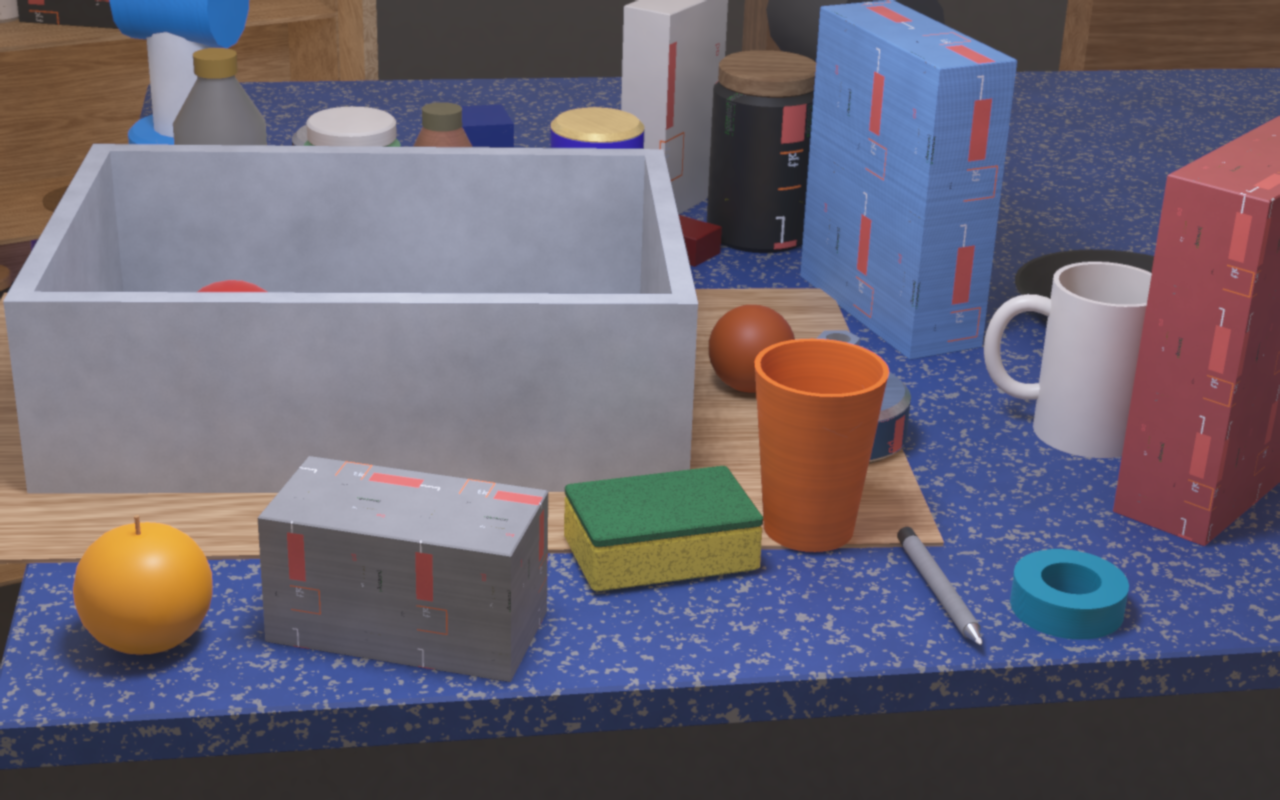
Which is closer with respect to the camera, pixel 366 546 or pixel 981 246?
pixel 366 546

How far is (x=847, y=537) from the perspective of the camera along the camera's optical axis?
108.2 centimetres

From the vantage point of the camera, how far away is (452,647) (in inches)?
37.64

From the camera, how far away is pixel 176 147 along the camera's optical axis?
1282 mm

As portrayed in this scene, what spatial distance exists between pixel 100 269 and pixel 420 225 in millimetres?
212

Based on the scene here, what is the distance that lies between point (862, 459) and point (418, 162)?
1.330 feet

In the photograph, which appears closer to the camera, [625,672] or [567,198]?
[625,672]

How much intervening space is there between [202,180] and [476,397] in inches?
12.22

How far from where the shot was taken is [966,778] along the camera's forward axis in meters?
2.21

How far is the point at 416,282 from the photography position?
1.33 m

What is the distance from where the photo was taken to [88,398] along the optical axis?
1080 millimetres

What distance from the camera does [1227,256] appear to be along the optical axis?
40.57 inches

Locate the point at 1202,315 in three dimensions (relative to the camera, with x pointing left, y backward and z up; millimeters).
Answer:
(-306, -1052, 46)

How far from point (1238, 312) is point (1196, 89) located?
0.92 metres

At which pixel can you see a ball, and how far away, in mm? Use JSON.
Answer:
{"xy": [744, 343], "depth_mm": 1218}

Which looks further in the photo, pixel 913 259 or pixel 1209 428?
pixel 913 259

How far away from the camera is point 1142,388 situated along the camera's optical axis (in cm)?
109.1

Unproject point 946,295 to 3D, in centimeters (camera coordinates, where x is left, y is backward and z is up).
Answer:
(-20.6, -129.9, 7.0)
